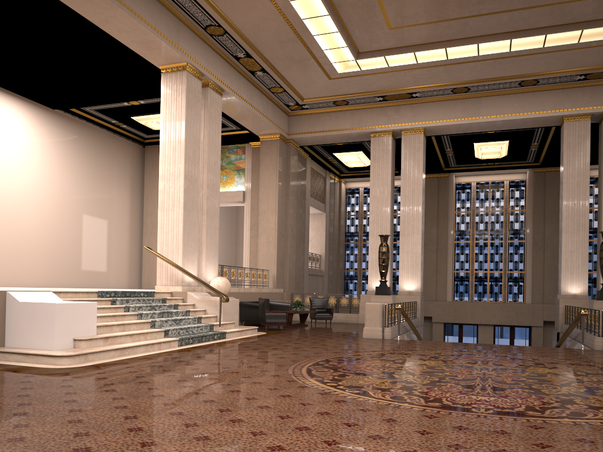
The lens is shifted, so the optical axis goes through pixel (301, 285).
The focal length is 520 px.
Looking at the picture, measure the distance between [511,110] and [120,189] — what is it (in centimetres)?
1325

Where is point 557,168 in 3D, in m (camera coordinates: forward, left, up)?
(21.37, -10.56, 4.84)

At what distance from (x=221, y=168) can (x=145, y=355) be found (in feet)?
40.7

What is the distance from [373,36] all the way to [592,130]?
841 cm

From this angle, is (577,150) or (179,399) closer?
(179,399)

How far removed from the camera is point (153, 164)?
1933 cm

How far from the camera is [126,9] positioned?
10.0 m

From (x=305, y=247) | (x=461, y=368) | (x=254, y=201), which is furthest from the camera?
(x=305, y=247)

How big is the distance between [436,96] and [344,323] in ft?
25.3

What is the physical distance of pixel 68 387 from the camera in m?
5.40

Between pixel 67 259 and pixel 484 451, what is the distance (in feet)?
50.8

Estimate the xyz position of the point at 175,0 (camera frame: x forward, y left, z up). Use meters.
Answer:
(11.13, 2.71, 6.12)

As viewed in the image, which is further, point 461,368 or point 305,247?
point 305,247

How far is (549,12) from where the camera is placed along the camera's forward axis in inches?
460

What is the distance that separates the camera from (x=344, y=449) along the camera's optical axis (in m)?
3.49

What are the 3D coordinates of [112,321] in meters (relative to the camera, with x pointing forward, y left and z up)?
(8.98, 3.27, -0.63)

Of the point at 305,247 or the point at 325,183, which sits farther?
the point at 325,183

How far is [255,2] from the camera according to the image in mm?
11284

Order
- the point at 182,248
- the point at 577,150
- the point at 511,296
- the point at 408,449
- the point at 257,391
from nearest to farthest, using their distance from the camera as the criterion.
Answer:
the point at 408,449, the point at 257,391, the point at 182,248, the point at 577,150, the point at 511,296

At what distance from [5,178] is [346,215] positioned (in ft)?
49.3

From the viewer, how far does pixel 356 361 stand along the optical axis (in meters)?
7.97

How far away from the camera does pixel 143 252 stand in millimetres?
19439

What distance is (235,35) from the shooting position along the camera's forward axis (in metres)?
12.6
